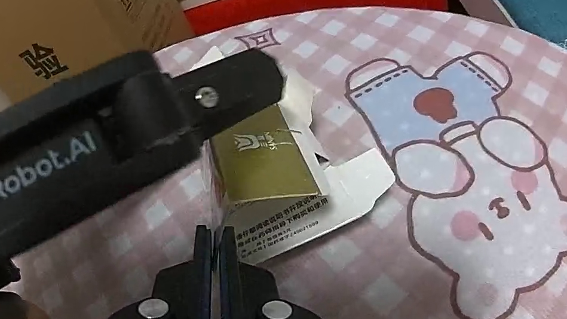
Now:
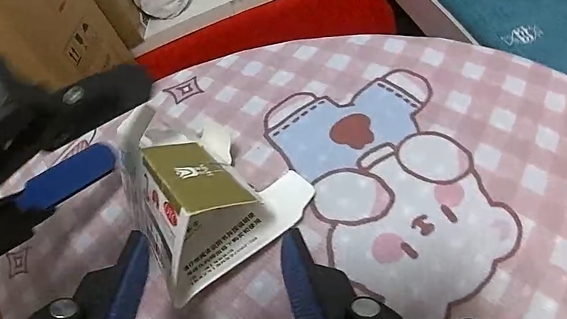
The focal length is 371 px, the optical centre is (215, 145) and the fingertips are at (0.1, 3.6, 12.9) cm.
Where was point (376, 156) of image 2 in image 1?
[458, 133]
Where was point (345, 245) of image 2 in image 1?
[425, 217]
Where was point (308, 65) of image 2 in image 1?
[391, 32]
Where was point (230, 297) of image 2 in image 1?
[303, 258]
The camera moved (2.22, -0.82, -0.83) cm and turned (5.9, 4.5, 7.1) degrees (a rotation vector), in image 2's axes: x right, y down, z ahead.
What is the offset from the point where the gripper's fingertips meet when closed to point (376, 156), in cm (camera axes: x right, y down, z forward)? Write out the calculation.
In image 1: (458, 133)
Lens distortion: too large to triangulate
Estimated depth: about 14.8 cm
Right of the camera: about 6.9 cm
Down from the camera: about 0.5 cm
Offset = (right, down, depth) - fingertips = (6.9, 0.5, 14.8) - (0.1, 3.6, 12.9) = (6.8, -3.1, 1.9) cm
Would the fingertips close on that exact spot? no
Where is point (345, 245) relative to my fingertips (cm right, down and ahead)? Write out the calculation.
In image 1: (425, 217)
Lens distortion: too large to triangulate
Estimated depth: about 13.0 cm
Right of the camera: about 4.9 cm
Down from the camera: about 3.8 cm
Offset = (right, down, depth) - fingertips = (4.9, 3.8, 13.0) - (0.1, 3.6, 12.9) = (4.8, 0.2, 0.1) cm
Would the fingertips close on that exact spot? maybe
